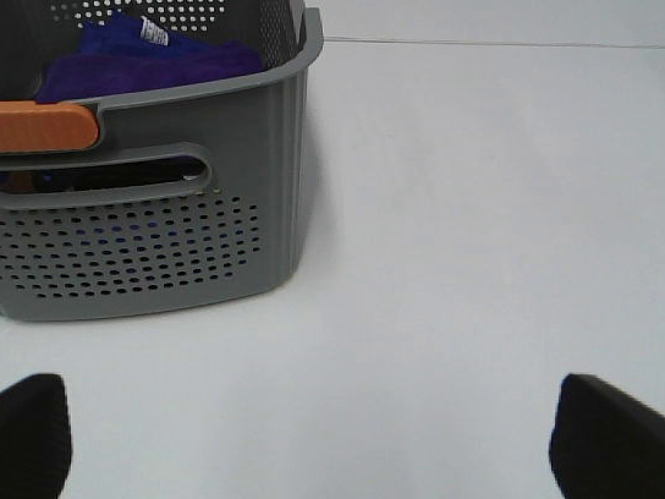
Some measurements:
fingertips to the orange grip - left: 133 millimeters, up: 30 millimeters and forward: 175 millimeters
